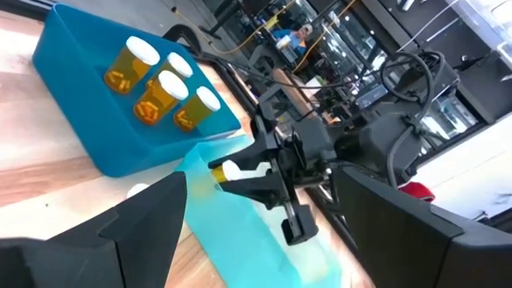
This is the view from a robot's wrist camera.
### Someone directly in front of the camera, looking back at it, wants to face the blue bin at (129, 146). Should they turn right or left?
Right

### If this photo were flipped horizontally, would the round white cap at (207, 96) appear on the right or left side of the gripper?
Right

